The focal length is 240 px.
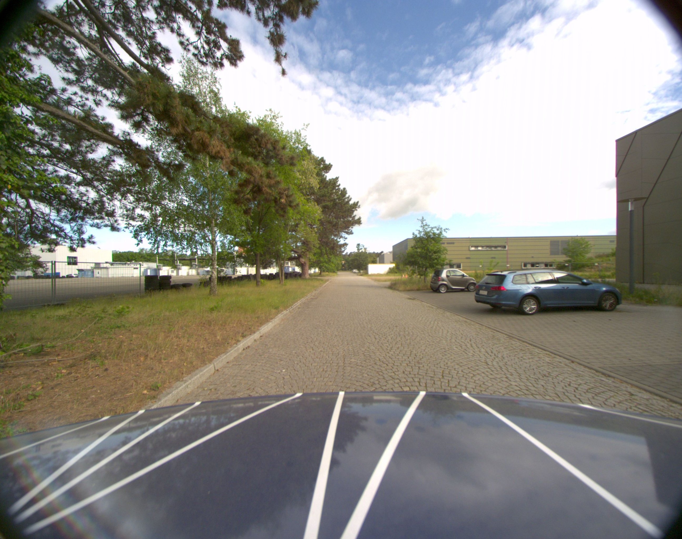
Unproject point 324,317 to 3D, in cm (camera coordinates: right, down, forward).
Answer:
(-64, 161, 847)

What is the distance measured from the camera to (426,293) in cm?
1664

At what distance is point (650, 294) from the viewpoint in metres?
9.44

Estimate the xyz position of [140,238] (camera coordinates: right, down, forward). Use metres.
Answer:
(-8.73, -1.47, 10.34)

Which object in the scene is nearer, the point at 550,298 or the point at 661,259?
the point at 550,298

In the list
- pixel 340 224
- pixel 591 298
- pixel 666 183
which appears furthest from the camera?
pixel 340 224

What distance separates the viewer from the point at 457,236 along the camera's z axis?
7008cm

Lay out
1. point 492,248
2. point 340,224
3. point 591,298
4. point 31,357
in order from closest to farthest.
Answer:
point 31,357 < point 591,298 < point 340,224 < point 492,248

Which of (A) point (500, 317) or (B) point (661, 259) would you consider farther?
(B) point (661, 259)

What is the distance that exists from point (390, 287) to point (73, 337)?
18.5m

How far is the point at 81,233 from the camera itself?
891 centimetres

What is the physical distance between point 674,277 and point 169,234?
27718mm

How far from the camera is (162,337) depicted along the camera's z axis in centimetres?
491

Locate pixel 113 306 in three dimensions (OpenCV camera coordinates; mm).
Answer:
(-8030, 1208, 8386)

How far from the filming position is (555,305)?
7.77 metres

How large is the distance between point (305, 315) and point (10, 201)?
23.4 feet

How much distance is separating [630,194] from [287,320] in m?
23.3

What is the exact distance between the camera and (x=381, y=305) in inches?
435

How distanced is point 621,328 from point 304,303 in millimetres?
11057

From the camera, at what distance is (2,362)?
121 inches

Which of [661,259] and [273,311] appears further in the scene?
[661,259]

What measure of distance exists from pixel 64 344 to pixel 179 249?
9809 mm

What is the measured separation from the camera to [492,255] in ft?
229
